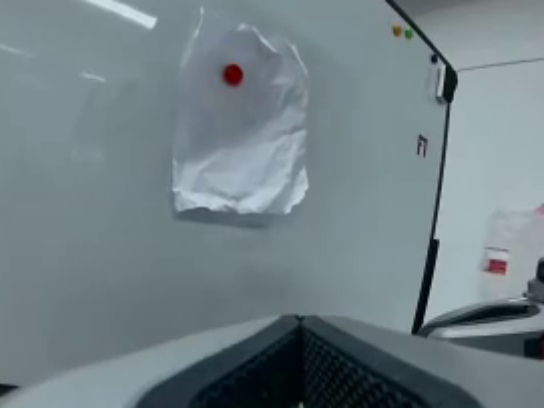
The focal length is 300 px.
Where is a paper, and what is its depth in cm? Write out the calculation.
Position in the image: (241, 133)
Opposite edges: (176, 113), (305, 121)
Size in the image = √((305 − 176)² + (121 − 113)²) = 129 px
Actual size ≈ 20.5 cm
Distance = focal length × actual size ÷ size in the image = 300 × 20.5 ÷ 129 = 47.7 cm
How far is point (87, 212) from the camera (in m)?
0.33
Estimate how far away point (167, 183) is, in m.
0.39
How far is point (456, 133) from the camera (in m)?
1.56
